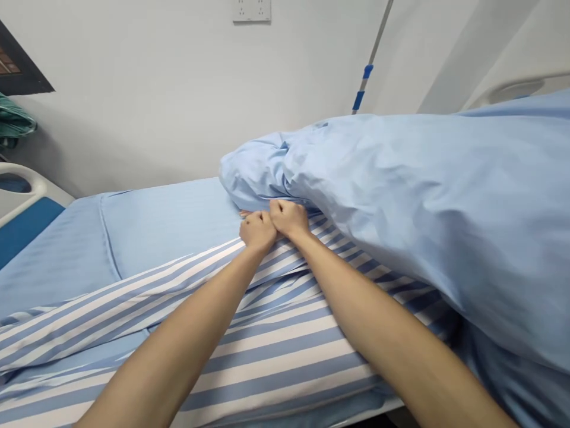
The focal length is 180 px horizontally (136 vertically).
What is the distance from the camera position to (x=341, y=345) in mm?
237

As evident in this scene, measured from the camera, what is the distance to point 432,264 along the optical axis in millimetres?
208

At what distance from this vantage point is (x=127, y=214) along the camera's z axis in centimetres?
58.3

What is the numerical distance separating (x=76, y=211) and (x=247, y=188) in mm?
723

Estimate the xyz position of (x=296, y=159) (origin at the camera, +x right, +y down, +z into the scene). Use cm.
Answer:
(1.9, -13.5, 35.4)

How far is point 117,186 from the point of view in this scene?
1.15 meters

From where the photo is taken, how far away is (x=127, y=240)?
48.6 cm

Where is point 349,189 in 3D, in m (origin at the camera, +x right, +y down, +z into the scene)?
(0.083, -0.044, 0.267)

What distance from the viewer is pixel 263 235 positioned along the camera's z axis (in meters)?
0.32

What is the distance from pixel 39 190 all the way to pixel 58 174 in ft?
2.42

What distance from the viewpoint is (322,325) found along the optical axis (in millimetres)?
253

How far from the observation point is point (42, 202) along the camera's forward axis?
53.6 cm

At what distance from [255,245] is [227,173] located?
316 millimetres

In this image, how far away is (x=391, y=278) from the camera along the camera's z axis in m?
0.32

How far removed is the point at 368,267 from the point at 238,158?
16.84 inches

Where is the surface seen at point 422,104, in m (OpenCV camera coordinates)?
(0.634, -0.683, 1.001)

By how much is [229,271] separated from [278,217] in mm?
154

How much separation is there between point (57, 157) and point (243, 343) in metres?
1.63
